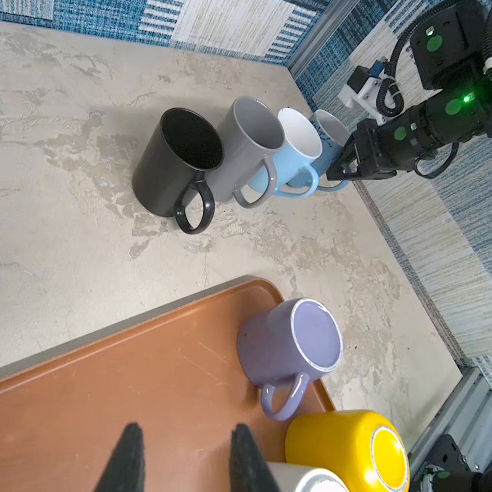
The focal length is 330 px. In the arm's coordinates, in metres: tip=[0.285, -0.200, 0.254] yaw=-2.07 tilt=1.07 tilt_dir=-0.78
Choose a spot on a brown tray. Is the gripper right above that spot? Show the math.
Brown tray: at (29, 435)
Going straight down, the gripper lands at: (67, 462)
Offset right in the image ≈ -0.033 m
Offset up in the image ≈ 0.017 m
Image right, in the arm's axes = (cos(yaw), sin(yaw)) = (cos(-2.07), sin(-2.07)) = (-0.479, -0.878)
Image up, in the arm's axes = (-sin(yaw), cos(yaw)) = (0.878, -0.479)
Move = offset right * image right + offset up * image up = -0.033 * (-0.479, -0.878) + 0.017 * (0.878, -0.479) = (0.031, 0.021) m
Target = tip + move = (0.285, -0.200) + (0.031, 0.021) = (0.316, -0.179) m
Distance to move = sqrt(0.031^2 + 0.021^2) = 0.037 m
Lined up (within 0.02 m)? 0.037 >= 0.02, so no
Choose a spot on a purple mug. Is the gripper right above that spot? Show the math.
Purple mug: at (290, 339)
Going straight down, the gripper lands at: (67, 462)
Offset right in the image ≈ 0.183 m
Offset up in the image ≈ 0.095 m
Image right, in the arm's axes = (cos(yaw), sin(yaw)) = (cos(-2.07), sin(-2.07)) = (-0.479, -0.878)
Image up, in the arm's axes = (-sin(yaw), cos(yaw)) = (0.878, -0.479)
Move = offset right * image right + offset up * image up = 0.183 * (-0.479, -0.878) + 0.095 * (0.878, -0.479) = (-0.004, -0.206) m
Target = tip + move = (0.285, -0.200) + (-0.004, -0.206) = (0.281, -0.406) m
Distance to move = sqrt((-0.004)^2 + (-0.206)^2) = 0.206 m
Lined up (within 0.02 m)? 0.206 >= 0.02, so no
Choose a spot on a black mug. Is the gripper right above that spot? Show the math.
Black mug: at (166, 192)
Going straight down, the gripper lands at: (67, 462)
Offset right in the image ≈ 0.056 m
Offset up in the image ≈ 0.253 m
Image right, in the arm's axes = (cos(yaw), sin(yaw)) = (cos(-2.07), sin(-2.07)) = (-0.479, -0.878)
Image up, in the arm's axes = (-sin(yaw), cos(yaw)) = (0.878, -0.479)
Move = offset right * image right + offset up * image up = 0.056 * (-0.479, -0.878) + 0.253 * (0.878, -0.479) = (0.195, -0.170) m
Target = tip + move = (0.285, -0.200) + (0.195, -0.170) = (0.480, -0.370) m
Distance to move = sqrt(0.195^2 + (-0.170)^2) = 0.259 m
Lined up (within 0.02 m)? 0.259 >= 0.02, so no
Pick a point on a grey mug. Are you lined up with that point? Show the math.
Grey mug: at (254, 151)
Going straight down, the gripper lands at: (67, 462)
Offset right in the image ≈ 0.143 m
Offset up in the image ≈ 0.298 m
Image right, in the arm's axes = (cos(yaw), sin(yaw)) = (cos(-2.07), sin(-2.07)) = (-0.479, -0.878)
Image up, in the arm's axes = (-sin(yaw), cos(yaw)) = (0.878, -0.479)
Move = offset right * image right + offset up * image up = 0.143 * (-0.479, -0.878) + 0.298 * (0.878, -0.479) = (0.193, -0.268) m
Target = tip + move = (0.285, -0.200) + (0.193, -0.268) = (0.478, -0.468) m
Distance to move = sqrt(0.193^2 + (-0.268)^2) = 0.330 m
Lined up (within 0.02 m)? 0.330 >= 0.02, so no
